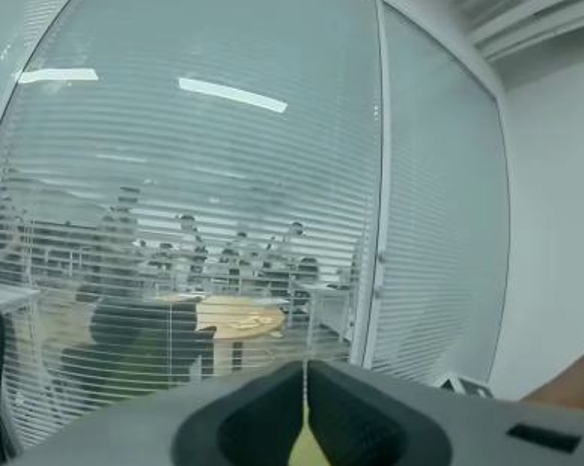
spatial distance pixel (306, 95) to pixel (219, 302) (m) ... 0.592
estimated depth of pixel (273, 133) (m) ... 0.553
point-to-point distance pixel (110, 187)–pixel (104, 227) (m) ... 0.088
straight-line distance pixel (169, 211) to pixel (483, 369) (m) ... 1.601
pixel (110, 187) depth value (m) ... 0.422
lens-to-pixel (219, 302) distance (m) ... 0.493
